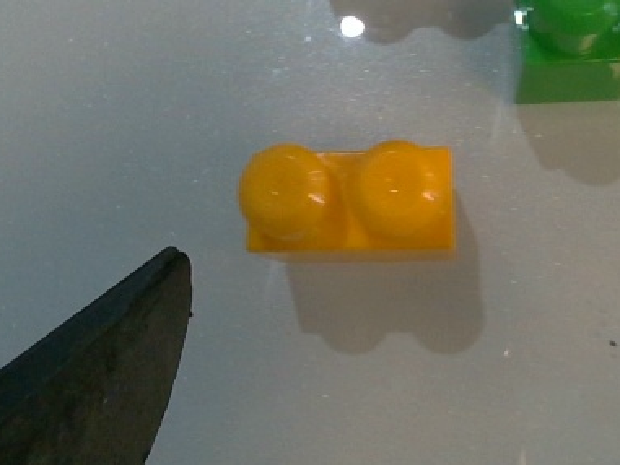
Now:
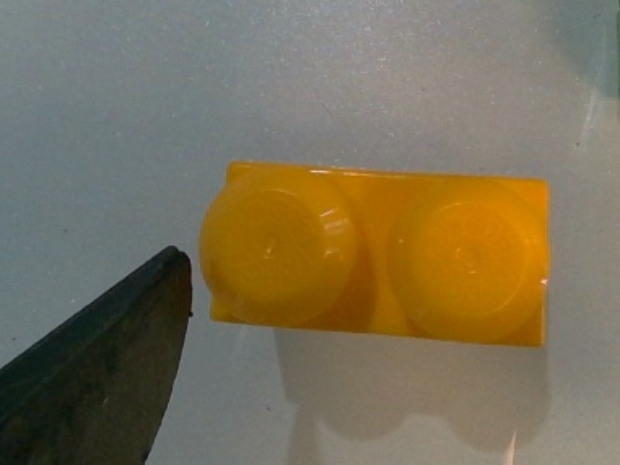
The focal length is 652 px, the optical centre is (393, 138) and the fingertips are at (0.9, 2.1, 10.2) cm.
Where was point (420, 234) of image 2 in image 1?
[363, 172]
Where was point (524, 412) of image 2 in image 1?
[469, 325]
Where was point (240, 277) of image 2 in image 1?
[261, 206]
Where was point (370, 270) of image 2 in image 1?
[342, 207]
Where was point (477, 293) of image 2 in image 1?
[397, 202]
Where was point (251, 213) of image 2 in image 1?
[266, 171]
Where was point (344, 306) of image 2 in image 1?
[327, 227]
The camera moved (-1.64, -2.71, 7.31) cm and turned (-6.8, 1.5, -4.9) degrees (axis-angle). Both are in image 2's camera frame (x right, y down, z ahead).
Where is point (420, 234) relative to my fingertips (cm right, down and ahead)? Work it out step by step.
Same point in image 1: (363, 172)
Lens distortion: small
With the camera's turn undone = (363, 172) rotated by (6.8, -1.5, 4.9) degrees = (346, 91)
Disparity in y = 91 - 234 = -143 px
Pixels from centre = 91 - 138 = -47 px
Depth = (focal length * move down - pixels from centre * move ahead) / disparity = (652 * (-2.71) - (-47) * 7.31) / (-143) = (-1766.92 - (-343.57)) / (-143) = -1423.35 / (-143) = 10.0 cm
Right of the camera = (x - centre x) * depth / focal length = (420 - 393) * 10.0 / 652 = 0.4 cm
Down from the camera = (y - centre y) * depth / focal length = (234 - 138) * 10.0 / 652 = 1.5 cm
From the fingertips = (right, down, depth) - fingertips = (0.4, 1.5, 10.0) - (0.9, 2.1, 10.2) = (-0.5, -0.6, -0.2) cm
Between the fingers? yes
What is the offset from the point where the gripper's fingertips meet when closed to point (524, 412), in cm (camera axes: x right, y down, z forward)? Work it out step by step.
Same point in image 1: (469, 325)
Lens distortion: small
With the camera's turn undone = (469, 325) rotated by (6.8, -1.5, 4.9) degrees = (437, 248)
Disparity in y = 248 - 412 = -164 px
Pixels from centre = 248 - 138 = 110 px
Depth = (focal length * move down - pixels from centre * move ahead) / disparity = (652 * (-2.71) - 110 * 7.31) / (-164) = (-1766.92 - 804.1) / (-164) = -2571.02 / (-164) = 15.7 cm
Right of the camera = (x - centre x) * depth / focal length = (524 - 393) * 15.7 / 652 = 3.2 cm
Down from the camera = (y - centre y) * depth / focal length = (412 - 138) * 15.7 / 652 = 6.6 cm
From the fingertips = (right, down, depth) - fingertips = (3.2, 6.6, 15.7) - (0.9, 2.1, 10.2) = (2.3, 4.5, 5.5) cm
Between the fingers? no
